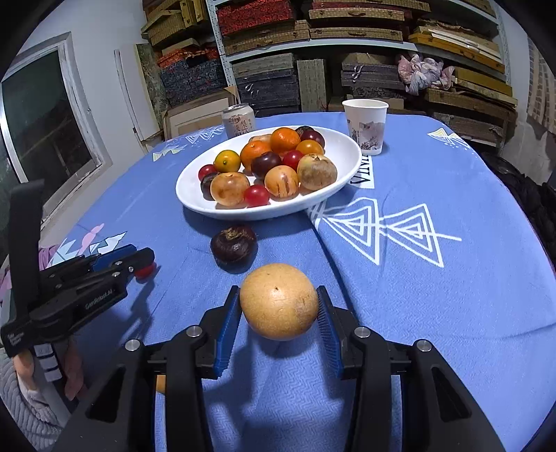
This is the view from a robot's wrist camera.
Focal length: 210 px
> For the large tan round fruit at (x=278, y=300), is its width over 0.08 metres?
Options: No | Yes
No
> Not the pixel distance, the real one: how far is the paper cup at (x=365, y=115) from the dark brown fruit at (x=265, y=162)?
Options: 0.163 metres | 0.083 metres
0.163 metres
